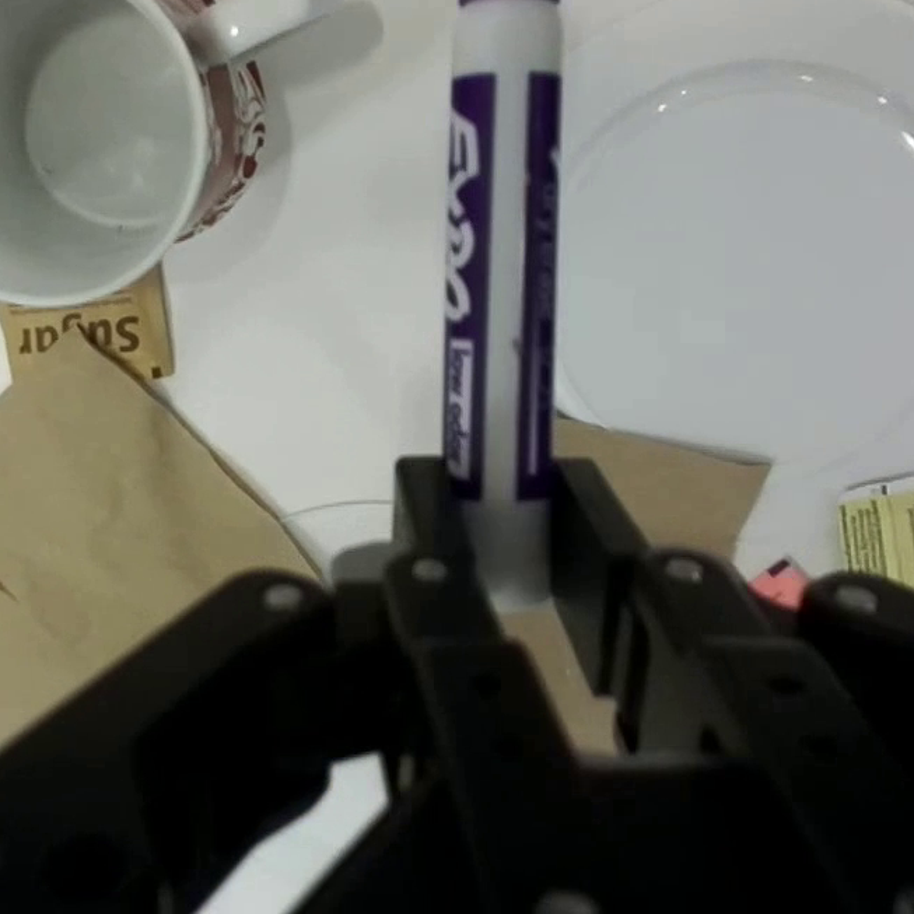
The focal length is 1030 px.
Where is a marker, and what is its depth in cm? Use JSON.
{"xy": [507, 156], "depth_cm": 15.5}
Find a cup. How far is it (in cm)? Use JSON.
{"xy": [66, 132], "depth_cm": 34.9}
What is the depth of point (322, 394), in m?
0.376
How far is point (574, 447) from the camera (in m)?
0.369
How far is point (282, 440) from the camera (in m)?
0.384
